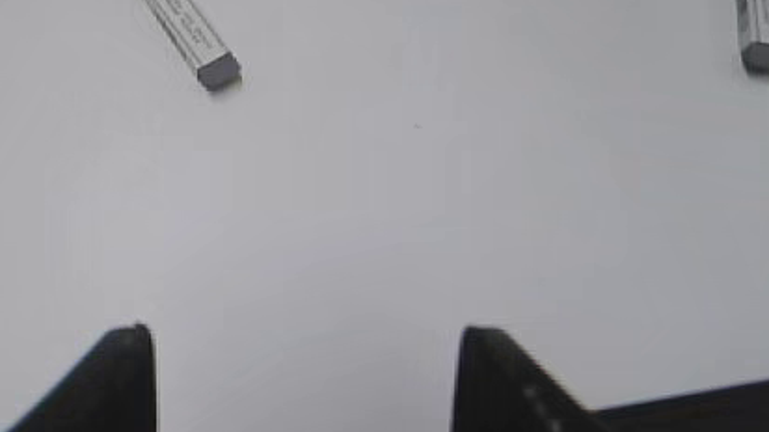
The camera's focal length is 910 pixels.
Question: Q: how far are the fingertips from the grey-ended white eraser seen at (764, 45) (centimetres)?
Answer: 32.8 cm

